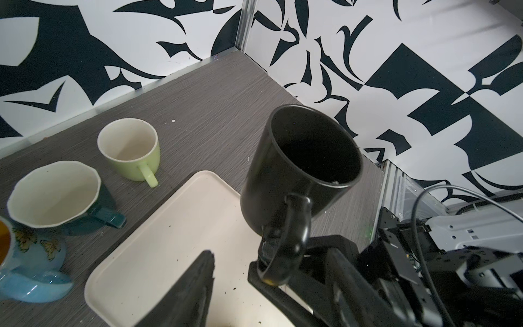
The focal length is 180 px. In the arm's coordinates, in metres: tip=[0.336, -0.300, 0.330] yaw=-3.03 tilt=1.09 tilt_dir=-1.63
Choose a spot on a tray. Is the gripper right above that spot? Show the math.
Tray: pixel (198, 221)
Where the gripper would land: (212, 281)
Error right in the image ~ -0.044 m
Error up in the image ~ 0.096 m
Image right, in the arm's axes = (cos(yaw), sin(yaw)) = (cos(-3.03), sin(-3.03)) = (-0.994, -0.111)
Image up, in the arm's axes = (-sin(yaw), cos(yaw)) = (0.111, -0.994)
Move = error right * image right + error up * image up = -0.044 * (-0.994, -0.111) + 0.096 * (0.111, -0.994) = (0.054, -0.091) m
Goal = tip + move = (0.336, -0.300) + (0.054, -0.091) = (0.390, -0.391) m
Length of the move = sqrt(0.054**2 + (-0.091)**2) = 0.106 m
Lined up (within 0.02 m)? 0.106 >= 0.02, so no
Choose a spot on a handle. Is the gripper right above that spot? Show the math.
Handle: pixel (146, 170)
Where the gripper would land: (212, 281)
Error right in the image ~ -0.139 m
Error up in the image ~ 0.141 m
Image right, in the arm's axes = (cos(yaw), sin(yaw)) = (cos(-3.03), sin(-3.03)) = (-0.994, -0.111)
Image up, in the arm's axes = (-sin(yaw), cos(yaw)) = (0.111, -0.994)
Move = error right * image right + error up * image up = -0.139 * (-0.994, -0.111) + 0.141 * (0.111, -0.994) = (0.154, -0.125) m
Goal = tip + move = (0.336, -0.300) + (0.154, -0.125) = (0.490, -0.425) m
Length of the move = sqrt(0.154**2 + (-0.125)**2) = 0.198 m
Lined up (within 0.02 m)? 0.198 >= 0.02, so no
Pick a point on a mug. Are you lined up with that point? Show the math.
Mug: pixel (128, 139)
Where the gripper would land: (212, 281)
Error right in the image ~ -0.194 m
Error up in the image ~ 0.207 m
Image right, in the arm's axes = (cos(yaw), sin(yaw)) = (cos(-3.03), sin(-3.03)) = (-0.994, -0.111)
Image up, in the arm's axes = (-sin(yaw), cos(yaw)) = (0.111, -0.994)
Move = error right * image right + error up * image up = -0.194 * (-0.994, -0.111) + 0.207 * (0.111, -0.994) = (0.216, -0.184) m
Goal = tip + move = (0.336, -0.300) + (0.216, -0.184) = (0.552, -0.484) m
Length of the move = sqrt(0.216**2 + (-0.184)**2) = 0.284 m
Lined up (within 0.02 m)? 0.284 >= 0.02, so no
